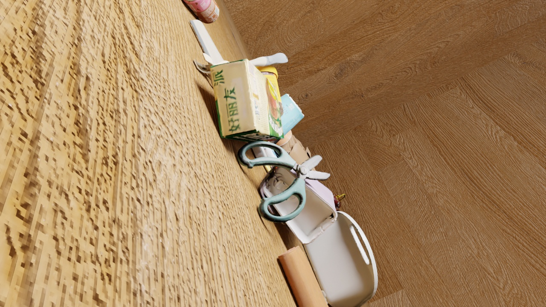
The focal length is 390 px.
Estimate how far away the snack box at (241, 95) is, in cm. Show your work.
Edge pixels: (246, 59), (246, 141)
Real size ≈ 14.6 cm
Apparent size = 141 − 59 = 82 px
Depth = focal length × real size ÷ apparent size = 390 × 14.6 ÷ 82 = 69.4 cm
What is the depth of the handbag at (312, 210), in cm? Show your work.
Edge pixels: (275, 168), (326, 229)
Real size ≈ 15.6 cm
Apparent size = √((326 − 275)² + (229 − 168)²) = 80 px
Depth = focal length × real size ÷ apparent size = 390 × 15.6 ÷ 80 = 76.0 cm
